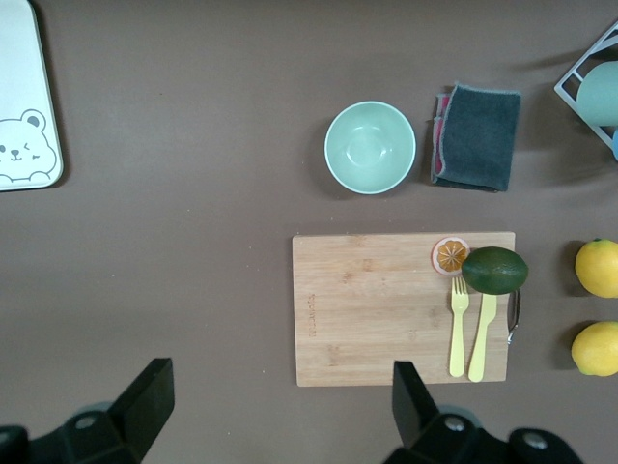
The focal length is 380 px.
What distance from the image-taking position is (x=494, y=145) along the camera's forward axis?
1.711 ft

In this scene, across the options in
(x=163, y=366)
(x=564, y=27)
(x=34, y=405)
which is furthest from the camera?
(x=34, y=405)

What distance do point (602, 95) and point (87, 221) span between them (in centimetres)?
71.4

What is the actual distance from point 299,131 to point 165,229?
0.247 metres

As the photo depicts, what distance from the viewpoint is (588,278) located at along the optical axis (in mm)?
531

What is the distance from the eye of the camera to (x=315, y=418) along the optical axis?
0.604 metres

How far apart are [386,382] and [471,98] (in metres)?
0.438

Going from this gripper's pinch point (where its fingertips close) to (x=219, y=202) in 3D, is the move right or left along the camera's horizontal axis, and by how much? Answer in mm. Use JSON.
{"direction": "left", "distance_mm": 125}

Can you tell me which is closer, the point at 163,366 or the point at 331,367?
the point at 163,366

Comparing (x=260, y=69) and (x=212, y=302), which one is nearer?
(x=260, y=69)

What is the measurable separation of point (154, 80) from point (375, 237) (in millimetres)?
388

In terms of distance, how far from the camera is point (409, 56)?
0.522 metres

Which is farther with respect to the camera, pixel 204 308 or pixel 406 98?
pixel 204 308

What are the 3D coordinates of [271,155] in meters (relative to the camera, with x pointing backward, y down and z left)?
(-0.543, -0.114, 0.057)

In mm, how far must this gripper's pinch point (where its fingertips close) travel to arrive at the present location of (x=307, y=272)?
391

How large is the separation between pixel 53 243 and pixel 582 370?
82.1 cm

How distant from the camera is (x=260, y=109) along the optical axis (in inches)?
20.99

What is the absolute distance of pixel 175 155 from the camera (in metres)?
0.543

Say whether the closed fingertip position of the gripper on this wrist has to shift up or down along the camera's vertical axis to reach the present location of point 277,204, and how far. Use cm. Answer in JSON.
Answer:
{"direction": "up", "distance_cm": 10.3}

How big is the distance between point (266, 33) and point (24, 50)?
338 mm

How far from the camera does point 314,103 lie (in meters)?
0.532

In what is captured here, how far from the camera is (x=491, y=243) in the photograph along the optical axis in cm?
54.6

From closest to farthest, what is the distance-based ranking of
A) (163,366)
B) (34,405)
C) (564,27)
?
(163,366)
(564,27)
(34,405)

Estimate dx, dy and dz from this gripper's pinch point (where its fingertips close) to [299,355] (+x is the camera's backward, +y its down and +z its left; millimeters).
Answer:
(-411, 127, 7)

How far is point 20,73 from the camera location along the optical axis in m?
0.524

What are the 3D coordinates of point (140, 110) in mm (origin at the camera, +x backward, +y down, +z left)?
(-534, -177, 246)

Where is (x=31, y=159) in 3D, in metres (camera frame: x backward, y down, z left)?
(-0.541, -0.108, 0.410)
